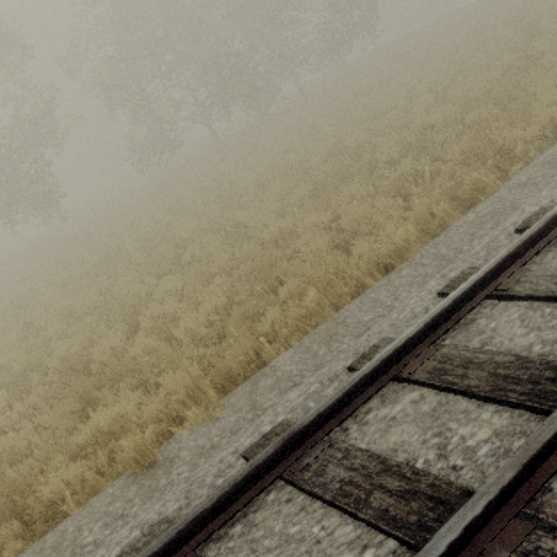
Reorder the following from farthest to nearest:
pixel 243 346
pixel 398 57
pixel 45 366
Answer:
pixel 398 57 → pixel 45 366 → pixel 243 346

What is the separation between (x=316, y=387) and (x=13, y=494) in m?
3.69

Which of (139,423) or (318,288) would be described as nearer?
(139,423)

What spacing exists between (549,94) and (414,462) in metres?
8.99

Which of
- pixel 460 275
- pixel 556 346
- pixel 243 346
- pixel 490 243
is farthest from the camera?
pixel 243 346

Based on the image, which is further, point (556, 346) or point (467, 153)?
point (467, 153)

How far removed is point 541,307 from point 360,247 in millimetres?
3977

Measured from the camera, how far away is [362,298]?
6.62m

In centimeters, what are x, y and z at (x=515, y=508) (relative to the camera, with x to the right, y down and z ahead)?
(120, 117, 278)

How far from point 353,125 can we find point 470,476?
18.9 metres

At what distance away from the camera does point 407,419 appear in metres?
3.95

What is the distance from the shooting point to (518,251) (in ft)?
17.2

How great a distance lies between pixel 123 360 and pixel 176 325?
3.61 ft

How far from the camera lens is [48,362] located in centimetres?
959

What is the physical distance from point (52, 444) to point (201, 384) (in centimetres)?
235

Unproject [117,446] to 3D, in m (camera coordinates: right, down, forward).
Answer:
(-1.61, 1.69, 5.38)

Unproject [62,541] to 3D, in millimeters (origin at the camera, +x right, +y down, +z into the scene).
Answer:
(-1884, 2293, 4496)

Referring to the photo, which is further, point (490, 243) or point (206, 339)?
point (206, 339)

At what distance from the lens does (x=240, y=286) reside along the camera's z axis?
367 inches

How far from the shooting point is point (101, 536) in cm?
434

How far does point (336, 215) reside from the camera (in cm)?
1123

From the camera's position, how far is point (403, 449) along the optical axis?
12.0 ft
